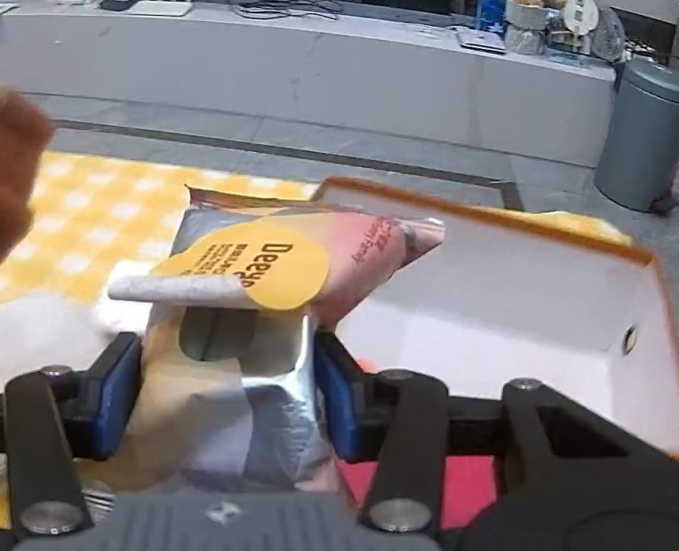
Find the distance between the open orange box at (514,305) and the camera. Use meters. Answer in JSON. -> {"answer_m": 0.497}
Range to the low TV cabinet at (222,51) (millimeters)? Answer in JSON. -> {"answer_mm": 1703}
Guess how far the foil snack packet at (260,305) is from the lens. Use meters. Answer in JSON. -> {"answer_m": 0.118}
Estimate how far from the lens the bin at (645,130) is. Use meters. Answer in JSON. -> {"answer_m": 1.475}
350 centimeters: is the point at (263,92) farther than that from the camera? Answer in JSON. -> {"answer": false}
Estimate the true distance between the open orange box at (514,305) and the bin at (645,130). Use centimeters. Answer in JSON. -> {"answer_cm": 128.0}
